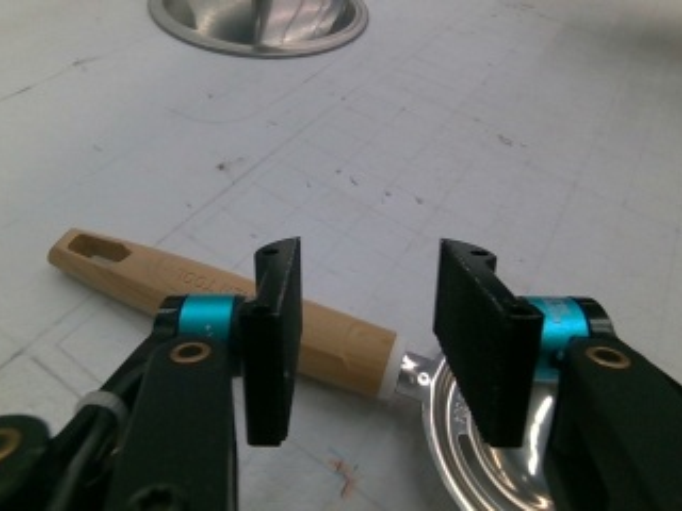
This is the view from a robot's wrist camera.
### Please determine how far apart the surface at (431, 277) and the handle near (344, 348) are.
around 5.9 centimetres

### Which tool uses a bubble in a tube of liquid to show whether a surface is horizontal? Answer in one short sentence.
A spirit level uses a bubble to show whether a surface is horizontal.

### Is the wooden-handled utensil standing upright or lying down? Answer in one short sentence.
It is lying down on the surface.

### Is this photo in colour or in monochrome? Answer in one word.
Colour

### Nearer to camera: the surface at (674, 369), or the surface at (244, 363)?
the surface at (244, 363)

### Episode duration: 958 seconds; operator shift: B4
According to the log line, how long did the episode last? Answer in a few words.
958 seconds

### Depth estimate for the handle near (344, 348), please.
around 13.4 centimetres

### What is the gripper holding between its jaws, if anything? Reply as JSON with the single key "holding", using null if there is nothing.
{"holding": null}

